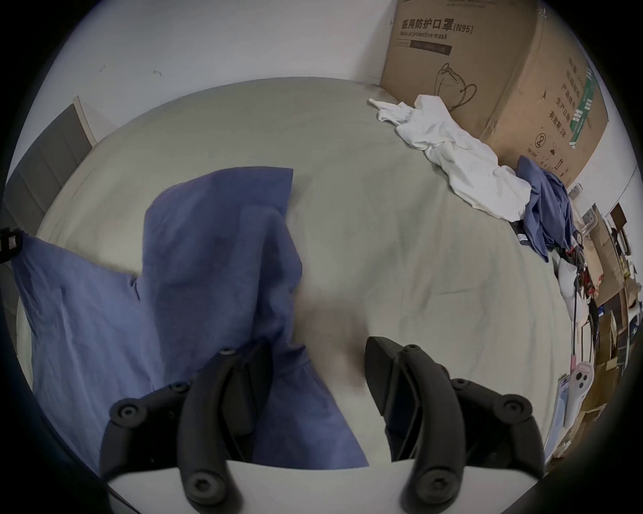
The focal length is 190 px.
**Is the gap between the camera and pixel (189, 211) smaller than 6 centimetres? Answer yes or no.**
no

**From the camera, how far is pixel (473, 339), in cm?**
about 11.1 centimetres

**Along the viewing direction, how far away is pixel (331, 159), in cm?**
about 19.5 centimetres

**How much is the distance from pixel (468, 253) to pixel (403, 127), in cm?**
about 24.1 centimetres

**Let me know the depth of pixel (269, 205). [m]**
about 0.135 metres

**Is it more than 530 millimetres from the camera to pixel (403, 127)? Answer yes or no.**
no

